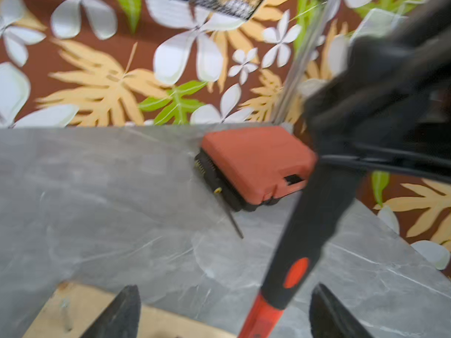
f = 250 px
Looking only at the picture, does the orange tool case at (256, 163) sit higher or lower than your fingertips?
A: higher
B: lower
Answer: A
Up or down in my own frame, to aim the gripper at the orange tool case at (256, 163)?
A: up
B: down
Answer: B
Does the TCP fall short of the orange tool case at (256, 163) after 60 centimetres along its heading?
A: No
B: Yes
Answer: A
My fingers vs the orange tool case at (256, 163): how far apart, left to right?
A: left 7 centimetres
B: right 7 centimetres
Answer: B
